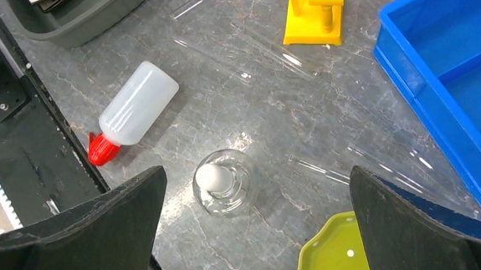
Of the two upright gridlines in a rule-of-thirds overlay, which one, left or right, is closer to the bottle near (130, 115)? Answer: left
If a robot sorting these two by position mixed up its rule and ordered them right-to-left instead of left-to-right, which comes first, the white stopper near (213, 178) or the bottle near (130, 115)? Answer: the white stopper
If y counts upward from the bottom of the image, does max(y of the bottle near (130, 115), y of the white stopper near (213, 178)) equal the y of the bottle near (130, 115)? Answer: yes
If this photo were mirrored horizontally, on which side of the white stopper near (213, 178) would the gripper appear, right or left? Answer: left
